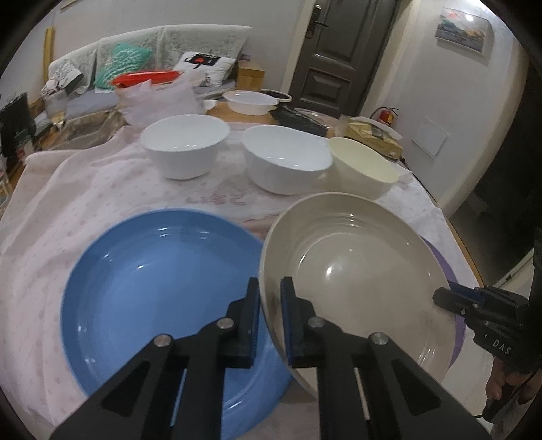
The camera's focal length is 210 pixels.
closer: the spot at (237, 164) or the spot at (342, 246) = the spot at (342, 246)
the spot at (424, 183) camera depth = 138.9 cm
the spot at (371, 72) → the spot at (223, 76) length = 160.1 cm
